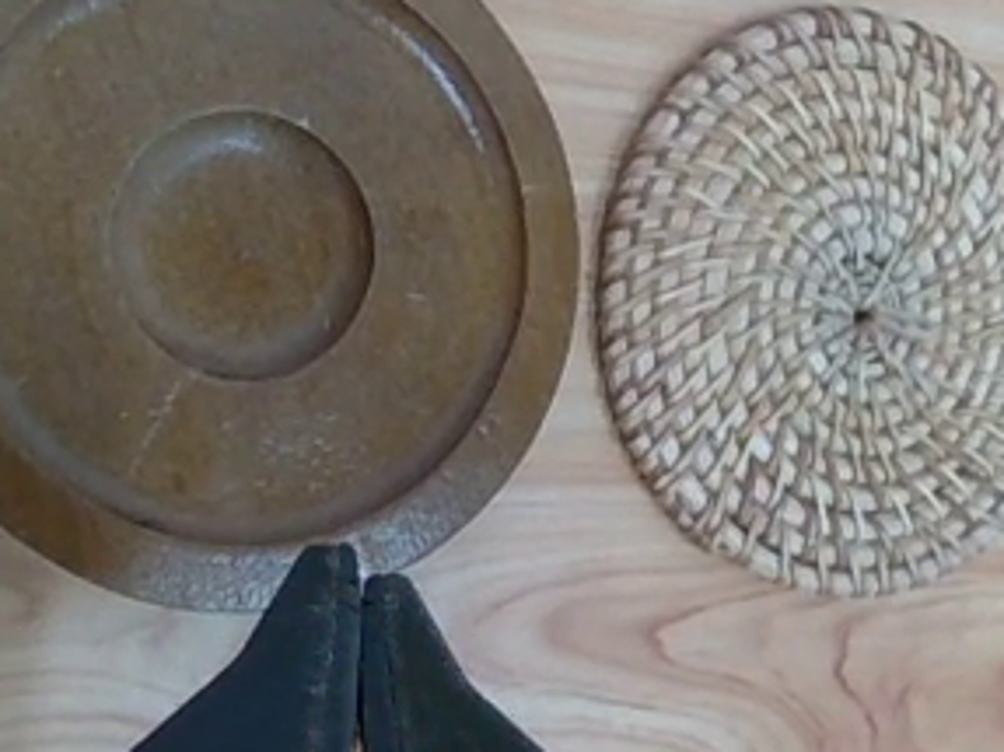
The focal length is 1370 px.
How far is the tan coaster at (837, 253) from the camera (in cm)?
24.8
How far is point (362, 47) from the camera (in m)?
0.212
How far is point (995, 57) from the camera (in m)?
0.266
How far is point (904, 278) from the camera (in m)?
0.251
